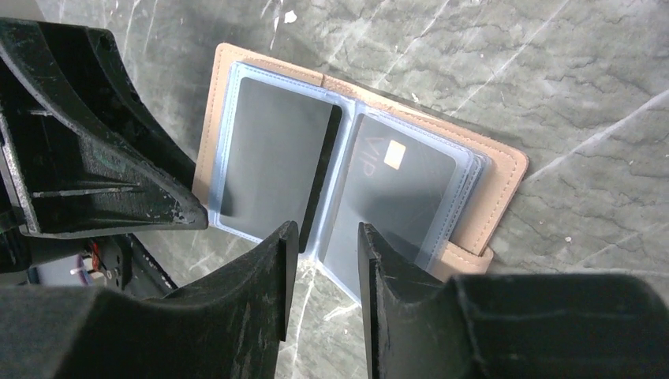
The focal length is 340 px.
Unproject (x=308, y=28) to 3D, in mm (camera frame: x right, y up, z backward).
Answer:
(-17, 82, -177)

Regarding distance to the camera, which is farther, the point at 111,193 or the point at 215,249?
the point at 215,249

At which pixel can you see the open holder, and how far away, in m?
(505, 170), 0.129 m

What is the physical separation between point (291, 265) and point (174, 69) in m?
0.204

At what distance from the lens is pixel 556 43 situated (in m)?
0.117

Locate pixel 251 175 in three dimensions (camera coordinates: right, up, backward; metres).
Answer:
(-0.048, 0.007, -0.183)

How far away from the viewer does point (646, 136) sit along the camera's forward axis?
10.8 cm

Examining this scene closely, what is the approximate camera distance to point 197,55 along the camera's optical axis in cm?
23.6

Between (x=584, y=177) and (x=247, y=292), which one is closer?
(x=247, y=292)

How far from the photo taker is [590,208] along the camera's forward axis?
0.392 feet

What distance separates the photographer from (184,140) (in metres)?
0.265

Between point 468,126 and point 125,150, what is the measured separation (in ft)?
0.531

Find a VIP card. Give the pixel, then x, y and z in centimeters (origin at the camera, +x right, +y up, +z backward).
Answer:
(394, 185), at (2.3, 0.1, -14.7)

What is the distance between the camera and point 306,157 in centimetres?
17.2

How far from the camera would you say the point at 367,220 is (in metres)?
0.161

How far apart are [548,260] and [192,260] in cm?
26.6

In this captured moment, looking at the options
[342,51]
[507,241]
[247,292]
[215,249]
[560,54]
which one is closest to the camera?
[247,292]

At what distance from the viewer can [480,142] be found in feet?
0.442

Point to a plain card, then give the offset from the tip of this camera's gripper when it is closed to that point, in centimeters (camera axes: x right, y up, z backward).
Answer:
[272,162], offset (-3.0, 3.2, -2.9)

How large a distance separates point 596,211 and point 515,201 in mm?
26
